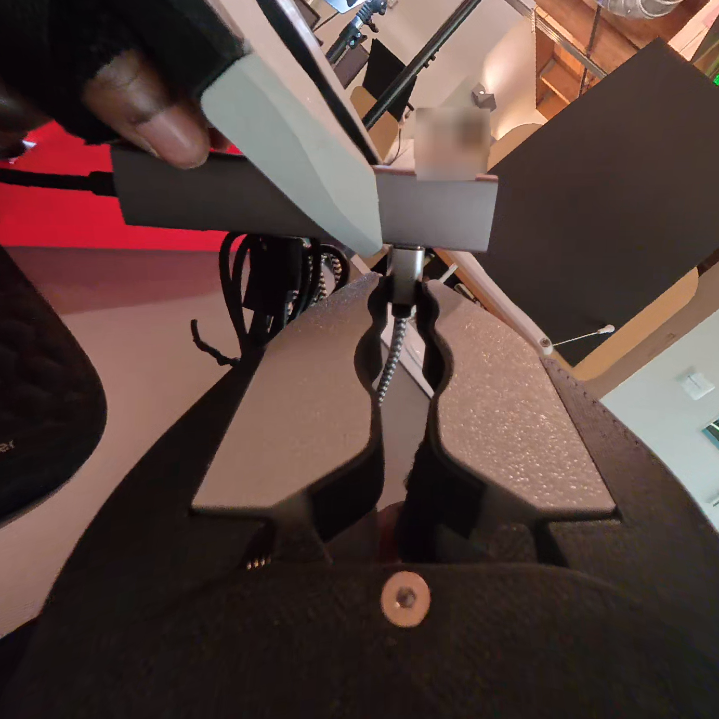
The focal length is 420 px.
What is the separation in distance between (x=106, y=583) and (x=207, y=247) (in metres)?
0.367

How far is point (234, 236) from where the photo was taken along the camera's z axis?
0.136 m

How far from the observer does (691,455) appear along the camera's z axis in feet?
13.186

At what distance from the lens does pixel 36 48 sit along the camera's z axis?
3.03 inches

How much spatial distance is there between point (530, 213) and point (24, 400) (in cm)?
56.4

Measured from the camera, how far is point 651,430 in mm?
4150

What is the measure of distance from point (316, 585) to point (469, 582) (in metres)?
0.019

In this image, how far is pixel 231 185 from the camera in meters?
0.103

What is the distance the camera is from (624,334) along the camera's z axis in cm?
51.2

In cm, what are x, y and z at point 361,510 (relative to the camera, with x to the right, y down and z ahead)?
(0.1, 2.6, 7.8)

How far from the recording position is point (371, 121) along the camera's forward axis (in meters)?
1.569

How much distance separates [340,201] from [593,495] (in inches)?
3.09

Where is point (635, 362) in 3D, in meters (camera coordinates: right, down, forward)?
(3.058, 0.011, 4.324)

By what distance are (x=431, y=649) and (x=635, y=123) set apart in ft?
2.344

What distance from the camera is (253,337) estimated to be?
0.141 metres

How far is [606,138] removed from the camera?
529 mm

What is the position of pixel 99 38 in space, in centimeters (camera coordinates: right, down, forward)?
(-4.7, -5.9, 7.5)

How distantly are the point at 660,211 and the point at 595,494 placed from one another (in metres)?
0.620
